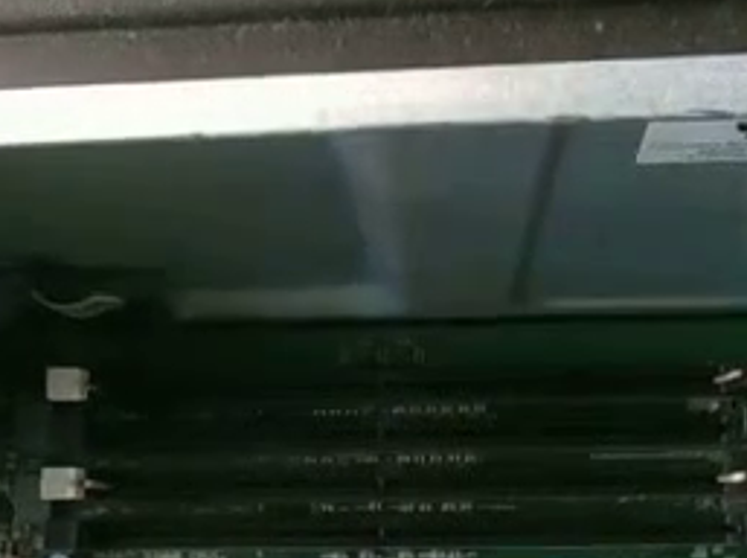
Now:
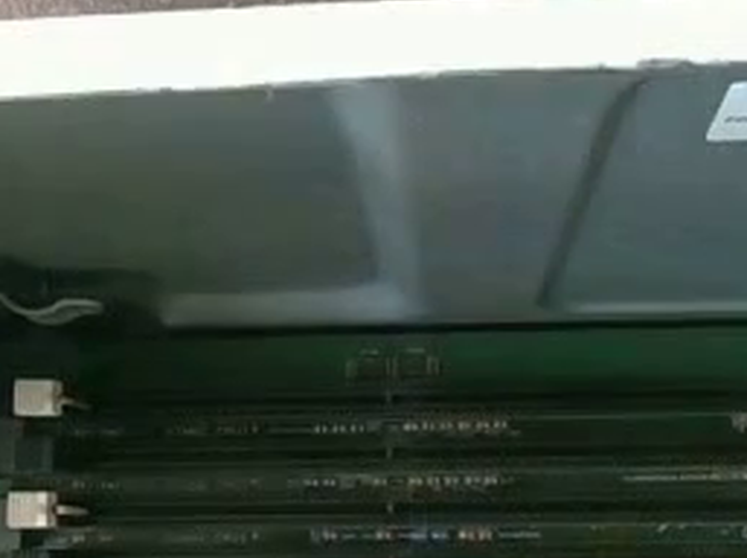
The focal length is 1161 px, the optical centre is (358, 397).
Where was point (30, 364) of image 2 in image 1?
[60, 354]
